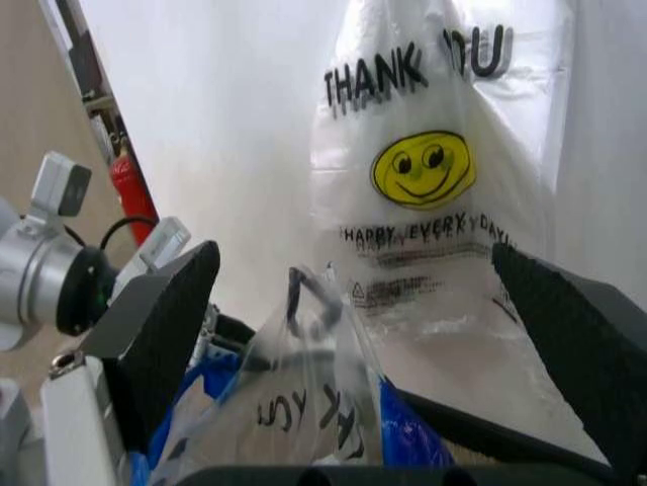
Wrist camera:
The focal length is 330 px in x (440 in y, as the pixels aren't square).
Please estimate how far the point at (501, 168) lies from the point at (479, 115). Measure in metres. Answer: Approximately 0.038 m.
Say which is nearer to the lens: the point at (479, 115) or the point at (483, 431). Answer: The point at (479, 115).
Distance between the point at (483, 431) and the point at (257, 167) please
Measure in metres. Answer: Approximately 0.471 m.
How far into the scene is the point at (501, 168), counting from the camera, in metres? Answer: Approximately 0.270 m.
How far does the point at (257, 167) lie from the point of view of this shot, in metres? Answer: Approximately 0.562 m.
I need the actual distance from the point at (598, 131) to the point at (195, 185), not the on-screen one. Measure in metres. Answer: Approximately 0.676 m.
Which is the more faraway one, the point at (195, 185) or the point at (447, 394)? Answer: The point at (195, 185).
